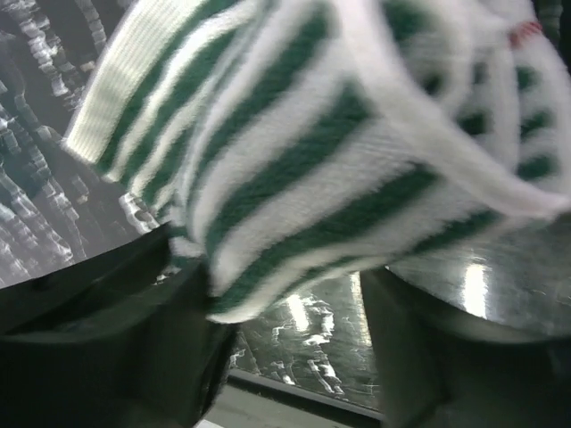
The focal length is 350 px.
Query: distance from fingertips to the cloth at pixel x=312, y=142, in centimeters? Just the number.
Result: 7.0
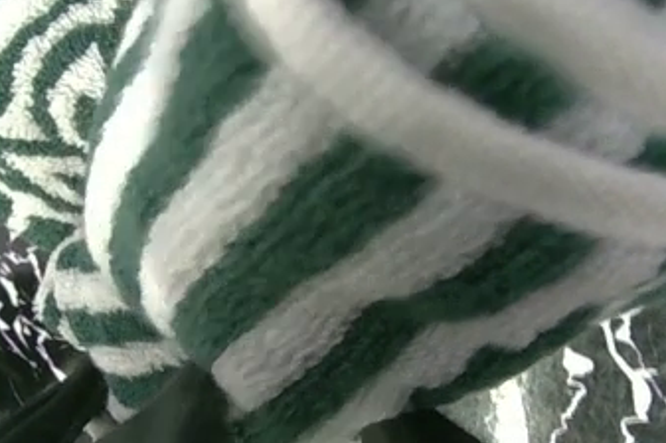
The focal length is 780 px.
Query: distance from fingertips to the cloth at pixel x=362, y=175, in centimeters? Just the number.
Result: 7.0
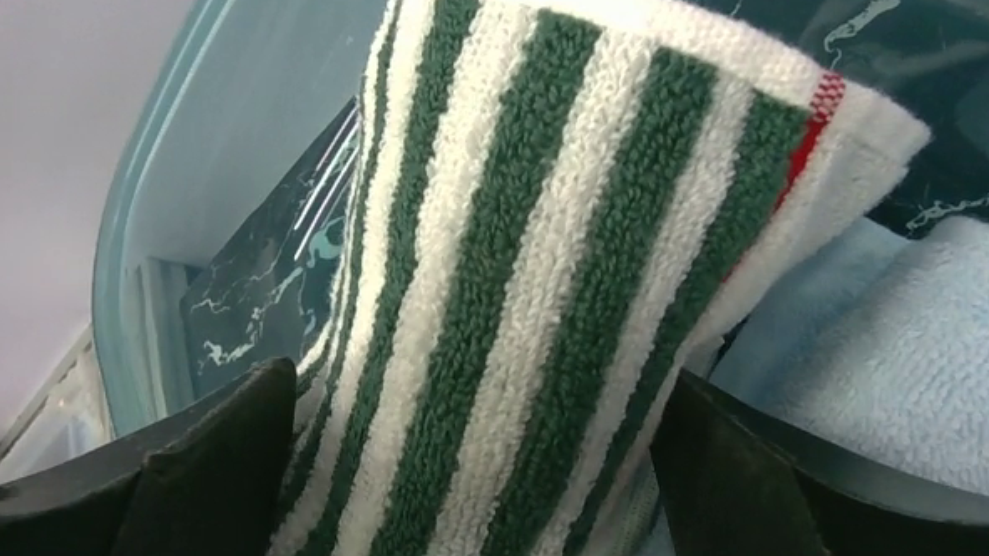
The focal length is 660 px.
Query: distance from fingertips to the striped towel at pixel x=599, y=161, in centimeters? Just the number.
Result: 6.6
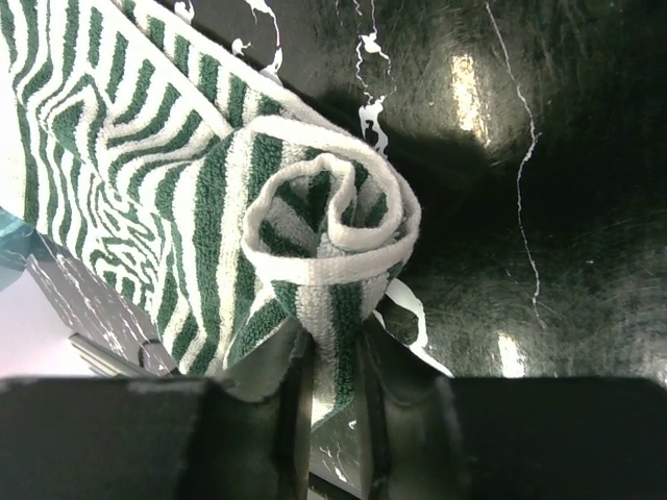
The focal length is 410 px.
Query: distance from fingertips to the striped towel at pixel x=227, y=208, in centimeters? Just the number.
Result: 5.1
